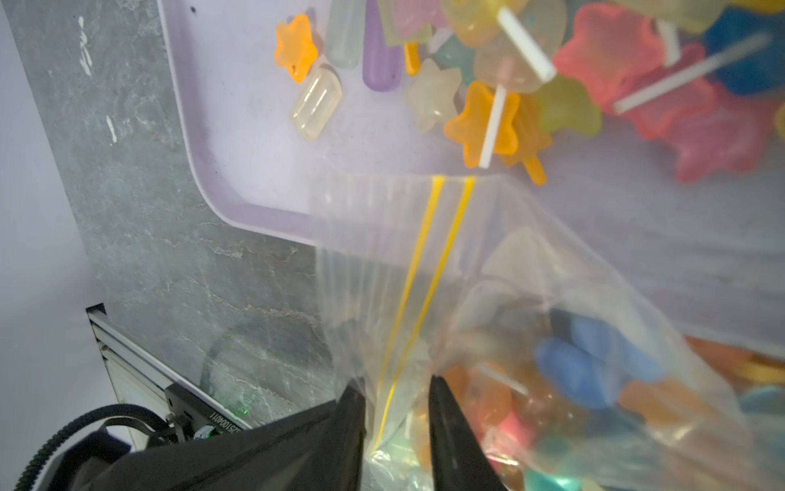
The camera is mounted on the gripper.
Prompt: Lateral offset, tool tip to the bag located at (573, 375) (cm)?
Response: Right 5.5 centimeters.

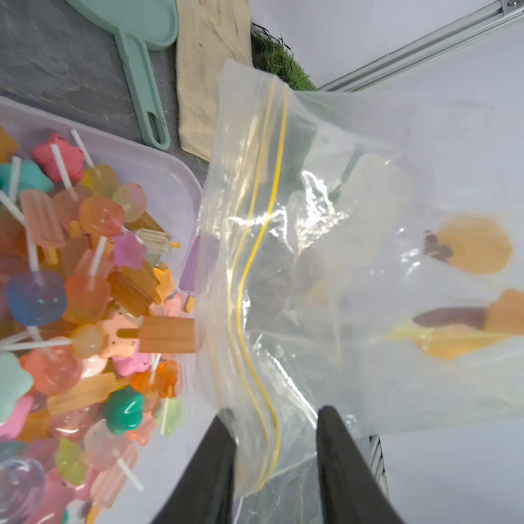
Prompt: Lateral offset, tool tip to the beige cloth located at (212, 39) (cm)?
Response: Left 5.9 centimeters.

